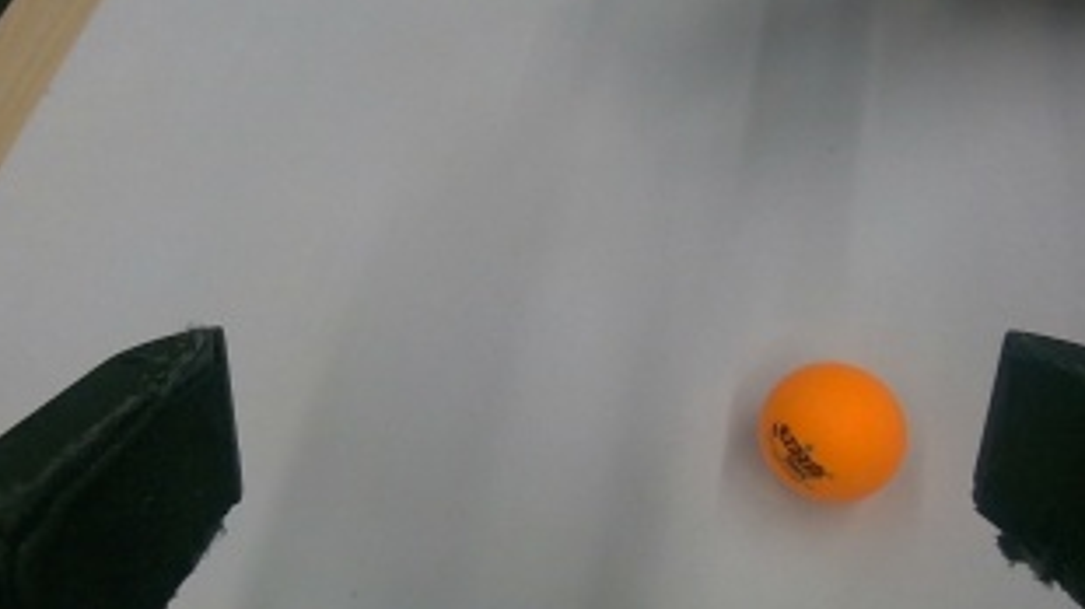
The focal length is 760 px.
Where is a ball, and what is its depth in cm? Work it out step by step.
Location: (831, 428)
Edge pixels: (801, 494), (864, 369)
Apparent span = √((864 - 801)² + (494 - 369)²) = 140 px
Physical span ≈ 3.9 cm
Depth = focal length · physical span / apparent span = 760 · 3.9 / 140 = 21.2 cm
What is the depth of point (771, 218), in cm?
27.9
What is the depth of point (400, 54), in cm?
35.0
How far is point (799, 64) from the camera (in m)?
0.306
